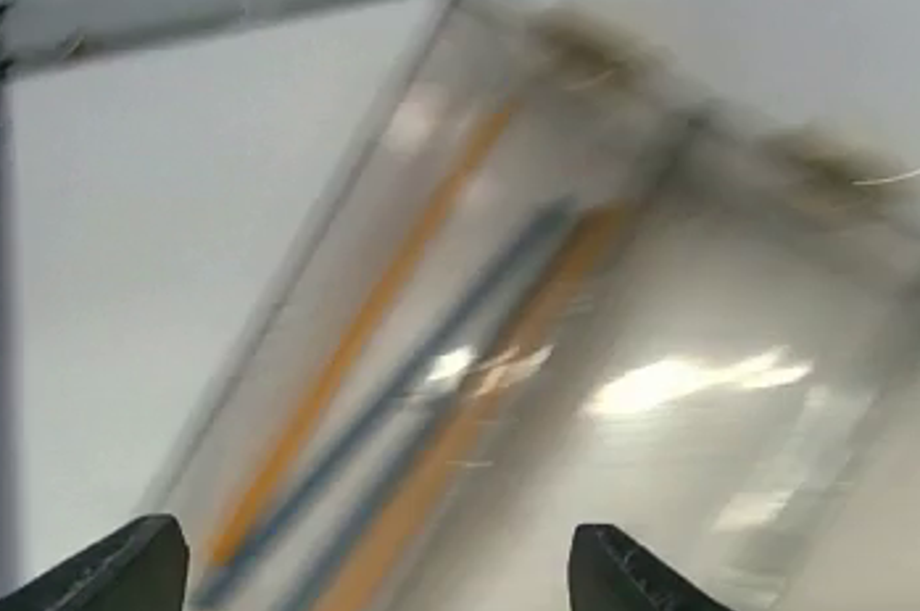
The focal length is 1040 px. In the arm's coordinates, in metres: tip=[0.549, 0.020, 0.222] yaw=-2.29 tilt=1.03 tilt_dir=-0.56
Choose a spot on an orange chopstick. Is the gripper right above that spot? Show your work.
Orange chopstick: pixel (338, 607)
Going straight down, the gripper lands at: (546, 551)
Gap right in the image ≈ -0.072 m
Gap up in the image ≈ -0.019 m
Image right, in the arm's axes = (cos(yaw), sin(yaw)) = (cos(-2.29), sin(-2.29)) = (-0.659, -0.752)
Image up, in the arm's axes = (-sin(yaw), cos(yaw)) = (0.752, -0.659)
Move = gap right × image right + gap up × image up = -0.072 × (-0.659, -0.752) + (-0.019) × (0.752, -0.659) = (0.033, 0.067) m
New position = tip + move = (0.549, 0.020) + (0.033, 0.067) = (0.582, 0.087) m
Distance to move = √(0.033² + 0.067²) = 0.075 m
Lined up (within 0.02 m)? 0.075 ≥ 0.02, so no
